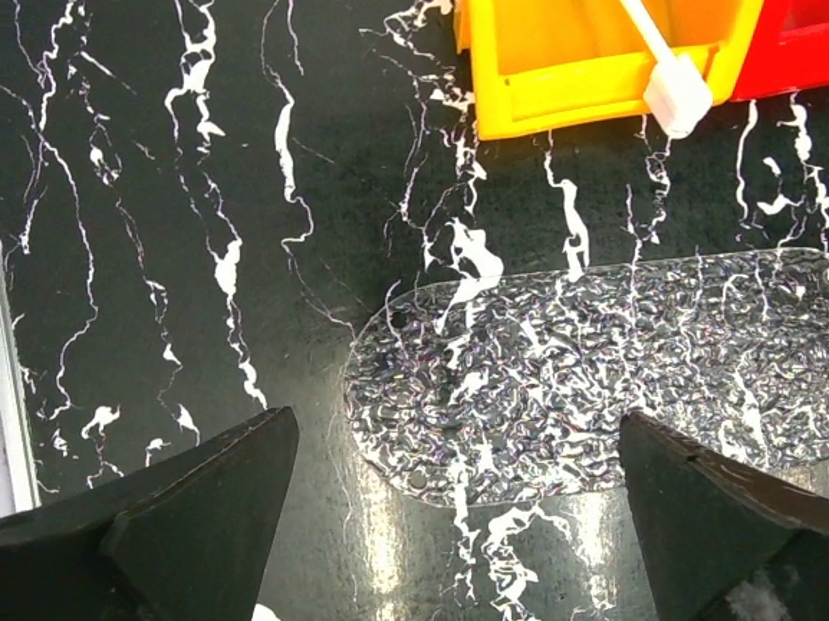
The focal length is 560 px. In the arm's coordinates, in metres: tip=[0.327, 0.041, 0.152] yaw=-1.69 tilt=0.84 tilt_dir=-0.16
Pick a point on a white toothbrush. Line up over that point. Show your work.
White toothbrush: at (678, 94)
Where the gripper would land: (446, 378)
Offset right in the picture ≈ 0.094 m
Offset up in the picture ≈ 0.124 m
Picture right, in the arm's axes = (cos(yaw), sin(yaw)) = (cos(-1.69), sin(-1.69)) = (-0.119, -0.993)
Picture up, in the arm's axes = (-sin(yaw), cos(yaw)) = (0.993, -0.119)
Move = offset right * picture right + offset up * picture up = 0.094 * (-0.119, -0.993) + 0.124 * (0.993, -0.119) = (0.112, -0.108) m
New position = tip + move = (0.327, 0.041) + (0.112, -0.108) = (0.439, -0.067) m
Length of the move = sqrt(0.112^2 + (-0.108)^2) = 0.156 m
Lined up before moving (within 0.02 m)? 0.156 >= 0.02, so no
